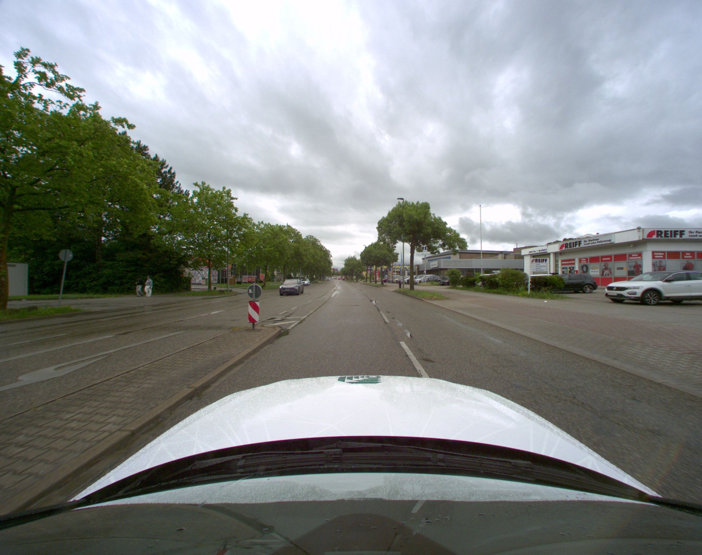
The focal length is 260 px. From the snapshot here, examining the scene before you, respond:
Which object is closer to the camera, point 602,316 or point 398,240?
point 602,316

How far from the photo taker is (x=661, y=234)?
65.0ft

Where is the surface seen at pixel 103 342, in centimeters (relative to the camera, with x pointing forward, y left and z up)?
(690, 662, -172)

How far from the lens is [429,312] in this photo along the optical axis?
11773mm

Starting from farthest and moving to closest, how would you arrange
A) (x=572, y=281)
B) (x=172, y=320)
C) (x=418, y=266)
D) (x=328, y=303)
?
(x=418, y=266) → (x=572, y=281) → (x=328, y=303) → (x=172, y=320)

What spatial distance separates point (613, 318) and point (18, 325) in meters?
21.5

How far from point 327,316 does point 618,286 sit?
13716mm

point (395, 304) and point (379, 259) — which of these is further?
point (379, 259)

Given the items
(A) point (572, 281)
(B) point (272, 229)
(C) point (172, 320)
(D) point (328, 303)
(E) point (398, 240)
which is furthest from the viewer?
(B) point (272, 229)

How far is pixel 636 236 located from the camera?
20.3 m

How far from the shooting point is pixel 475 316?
10.5m

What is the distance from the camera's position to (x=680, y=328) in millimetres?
6679

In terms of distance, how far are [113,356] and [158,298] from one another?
2019 cm

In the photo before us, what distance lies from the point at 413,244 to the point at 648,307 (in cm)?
1538

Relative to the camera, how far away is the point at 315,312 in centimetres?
1240

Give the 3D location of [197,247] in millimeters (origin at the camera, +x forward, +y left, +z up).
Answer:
(27312, 16502, 2926)

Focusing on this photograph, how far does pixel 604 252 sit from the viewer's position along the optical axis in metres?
24.0

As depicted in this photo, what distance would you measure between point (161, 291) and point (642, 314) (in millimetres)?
34210

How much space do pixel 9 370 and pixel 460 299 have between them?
680 inches

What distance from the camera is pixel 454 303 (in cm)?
1478

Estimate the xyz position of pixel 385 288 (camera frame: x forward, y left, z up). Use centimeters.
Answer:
(3690, -419, -175)

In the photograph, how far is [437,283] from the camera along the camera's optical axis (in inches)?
1656

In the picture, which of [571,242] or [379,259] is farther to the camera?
[379,259]
